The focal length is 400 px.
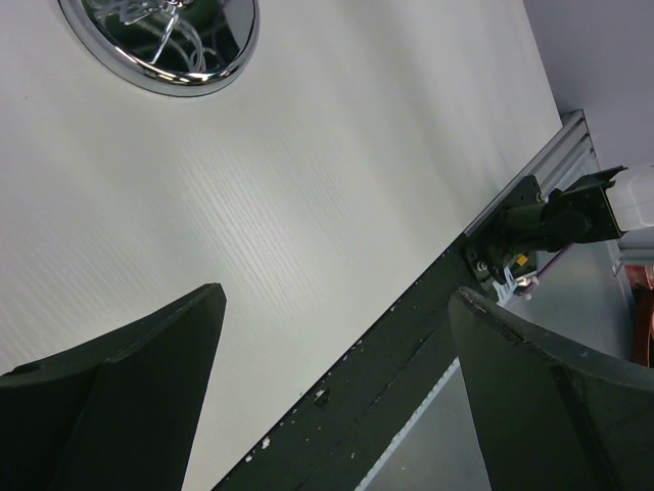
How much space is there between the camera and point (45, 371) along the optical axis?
72 millimetres

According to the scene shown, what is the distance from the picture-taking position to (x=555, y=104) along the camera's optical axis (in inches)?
25.39

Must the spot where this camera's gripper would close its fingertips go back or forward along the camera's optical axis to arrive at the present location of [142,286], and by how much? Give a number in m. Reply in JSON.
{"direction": "forward", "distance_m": 0.147}

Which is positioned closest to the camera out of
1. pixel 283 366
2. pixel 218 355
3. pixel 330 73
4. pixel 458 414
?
pixel 218 355

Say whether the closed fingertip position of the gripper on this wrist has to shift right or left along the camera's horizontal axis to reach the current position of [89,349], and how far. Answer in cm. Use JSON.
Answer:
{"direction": "left", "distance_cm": 5.5}

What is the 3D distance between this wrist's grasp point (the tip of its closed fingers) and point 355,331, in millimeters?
268

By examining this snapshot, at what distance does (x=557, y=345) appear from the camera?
9.0 cm

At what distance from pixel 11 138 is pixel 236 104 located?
0.16m

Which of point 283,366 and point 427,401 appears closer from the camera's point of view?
point 283,366

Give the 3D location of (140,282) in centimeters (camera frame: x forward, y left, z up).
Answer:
(29.6, 14.3, -2.7)

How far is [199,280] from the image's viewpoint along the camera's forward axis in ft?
1.05

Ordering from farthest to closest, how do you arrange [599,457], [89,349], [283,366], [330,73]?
[330,73], [283,366], [89,349], [599,457]

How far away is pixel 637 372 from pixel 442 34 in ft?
1.69

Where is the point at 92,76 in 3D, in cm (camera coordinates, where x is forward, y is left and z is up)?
(28.0, 17.0, 12.0)

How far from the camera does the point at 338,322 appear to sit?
1.303 ft

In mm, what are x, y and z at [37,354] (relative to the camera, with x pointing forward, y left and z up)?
(260, 195, -71)

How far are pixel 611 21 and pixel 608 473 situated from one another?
744mm

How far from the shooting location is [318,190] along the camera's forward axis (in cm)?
38.6

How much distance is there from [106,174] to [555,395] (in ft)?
0.99

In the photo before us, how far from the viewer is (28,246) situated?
0.848 ft

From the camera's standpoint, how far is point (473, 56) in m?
0.53

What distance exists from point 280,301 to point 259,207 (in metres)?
0.09

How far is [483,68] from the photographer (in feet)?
1.77

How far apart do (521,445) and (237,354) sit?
0.28 metres

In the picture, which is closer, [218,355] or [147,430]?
[147,430]

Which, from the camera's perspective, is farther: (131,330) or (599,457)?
(131,330)

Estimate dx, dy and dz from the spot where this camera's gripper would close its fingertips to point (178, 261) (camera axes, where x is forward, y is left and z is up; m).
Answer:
(0.163, 0.121, 0.007)
